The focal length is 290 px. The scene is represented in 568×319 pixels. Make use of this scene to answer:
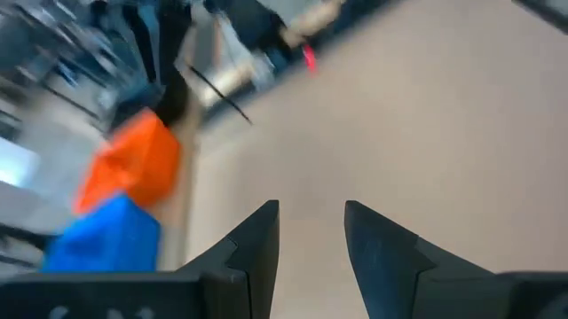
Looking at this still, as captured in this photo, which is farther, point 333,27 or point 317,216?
point 333,27

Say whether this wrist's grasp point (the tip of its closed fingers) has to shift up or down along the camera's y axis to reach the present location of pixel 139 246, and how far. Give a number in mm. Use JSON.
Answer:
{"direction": "down", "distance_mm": 78}

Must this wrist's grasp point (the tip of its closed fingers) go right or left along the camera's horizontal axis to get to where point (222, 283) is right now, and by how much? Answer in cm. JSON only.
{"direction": "left", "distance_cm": 1.9}

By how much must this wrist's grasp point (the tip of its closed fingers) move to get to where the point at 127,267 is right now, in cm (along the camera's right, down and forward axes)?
(-18.0, 9.3, 19.4)

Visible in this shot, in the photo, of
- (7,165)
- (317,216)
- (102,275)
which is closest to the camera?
(102,275)

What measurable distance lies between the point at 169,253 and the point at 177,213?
0.170 feet

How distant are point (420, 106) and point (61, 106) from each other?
14.956ft

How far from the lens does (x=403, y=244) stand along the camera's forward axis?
0.229 feet

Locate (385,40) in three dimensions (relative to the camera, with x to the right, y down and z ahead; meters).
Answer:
(0.180, -0.222, 0.519)

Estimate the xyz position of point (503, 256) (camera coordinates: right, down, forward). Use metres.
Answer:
(0.214, 0.093, 0.280)

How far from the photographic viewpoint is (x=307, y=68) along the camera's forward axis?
2.005 ft

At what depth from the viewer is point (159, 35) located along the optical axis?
29.8cm

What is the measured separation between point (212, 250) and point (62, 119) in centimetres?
475.9

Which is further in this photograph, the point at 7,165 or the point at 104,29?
the point at 7,165

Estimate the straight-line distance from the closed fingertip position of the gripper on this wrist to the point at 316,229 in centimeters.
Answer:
31.7

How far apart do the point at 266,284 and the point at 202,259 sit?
0.022m

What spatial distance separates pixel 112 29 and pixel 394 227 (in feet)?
1.156

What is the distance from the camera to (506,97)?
1.153ft

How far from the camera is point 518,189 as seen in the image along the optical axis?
0.983ft

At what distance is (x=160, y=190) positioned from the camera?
0.386 metres

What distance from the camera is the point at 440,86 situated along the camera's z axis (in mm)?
411

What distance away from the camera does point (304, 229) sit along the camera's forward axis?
0.428 meters

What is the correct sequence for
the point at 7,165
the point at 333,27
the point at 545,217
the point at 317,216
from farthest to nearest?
1. the point at 7,165
2. the point at 333,27
3. the point at 317,216
4. the point at 545,217

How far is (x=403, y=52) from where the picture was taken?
1.573 feet

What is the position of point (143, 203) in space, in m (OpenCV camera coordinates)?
(-0.196, 0.057, 0.393)

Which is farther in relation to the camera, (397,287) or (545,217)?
(545,217)

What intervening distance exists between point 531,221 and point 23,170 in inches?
198.26
